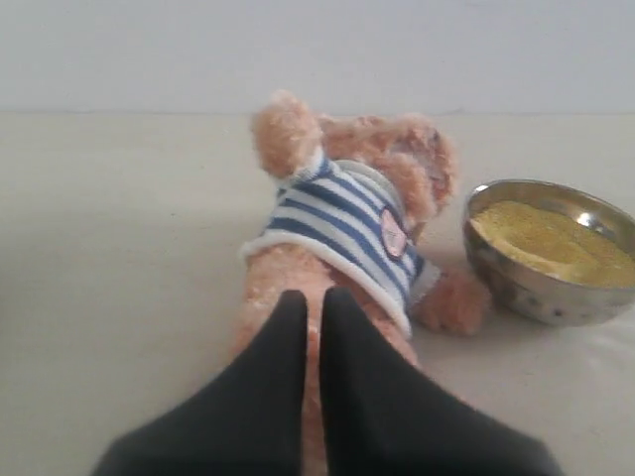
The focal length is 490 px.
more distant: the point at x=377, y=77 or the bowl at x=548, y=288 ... the point at x=377, y=77
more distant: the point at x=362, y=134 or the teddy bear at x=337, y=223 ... the point at x=362, y=134
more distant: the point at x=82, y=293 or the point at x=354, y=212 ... the point at x=82, y=293
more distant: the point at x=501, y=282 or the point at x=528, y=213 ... the point at x=528, y=213
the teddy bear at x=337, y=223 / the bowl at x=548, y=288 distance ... 15.8 centimetres
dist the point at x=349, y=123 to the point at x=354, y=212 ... 10.7 centimetres
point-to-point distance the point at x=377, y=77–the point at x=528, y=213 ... 32.7 centimetres
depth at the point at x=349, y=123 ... 39.7 centimetres
